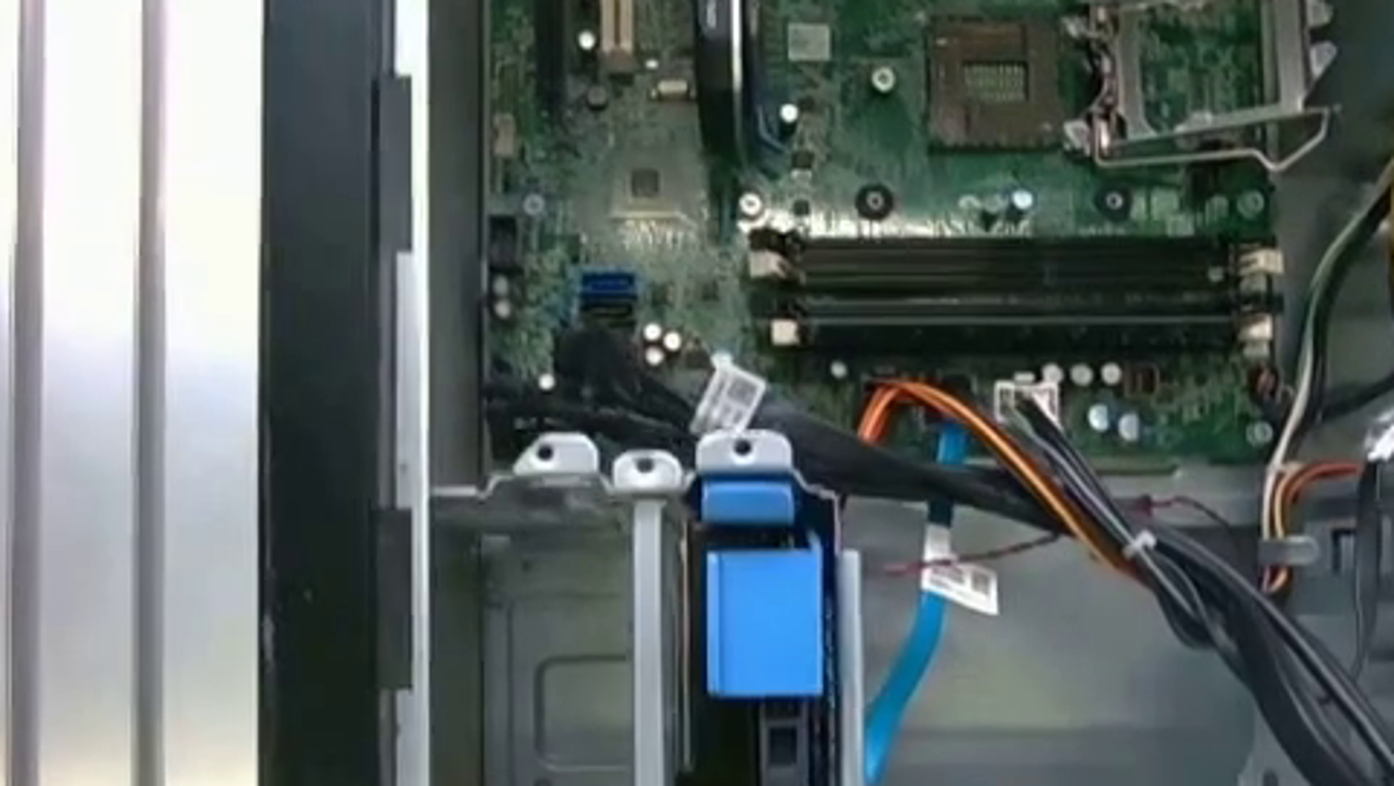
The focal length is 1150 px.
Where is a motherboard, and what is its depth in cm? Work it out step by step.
Position in the image: (865, 102)
Opposite edges: (491, 145), (1267, 145)
Size in pixels = 1267 - 491 = 776 px
Physical size: about 23.7 cm
Depth = focal length * physical size / size in pixels = 1150 * 23.7 / 776 = 35.1 cm
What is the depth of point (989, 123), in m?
0.356
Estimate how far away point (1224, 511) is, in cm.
36.0
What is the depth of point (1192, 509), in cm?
36.1
